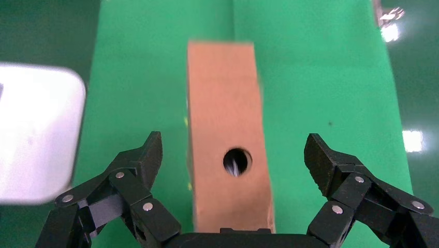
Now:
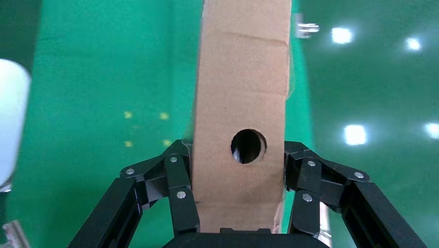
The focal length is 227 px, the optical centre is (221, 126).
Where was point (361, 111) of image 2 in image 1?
out of view
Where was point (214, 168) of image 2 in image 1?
moved
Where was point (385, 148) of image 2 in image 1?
out of view
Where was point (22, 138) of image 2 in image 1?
[81, 142]
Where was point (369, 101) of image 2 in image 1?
out of view
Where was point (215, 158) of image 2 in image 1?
moved
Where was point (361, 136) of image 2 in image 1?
out of view
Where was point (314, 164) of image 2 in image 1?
on the gripper
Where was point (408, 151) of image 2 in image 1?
out of view
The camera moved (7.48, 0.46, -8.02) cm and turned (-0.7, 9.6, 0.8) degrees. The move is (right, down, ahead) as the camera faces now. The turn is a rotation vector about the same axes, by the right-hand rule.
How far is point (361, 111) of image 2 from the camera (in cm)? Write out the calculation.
Match in image 1: out of view, so can't triangulate
Depth ≈ 59.7 cm
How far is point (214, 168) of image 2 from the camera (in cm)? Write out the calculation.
Match in image 1: it moved, so can't triangulate
Depth ≈ 11.8 cm
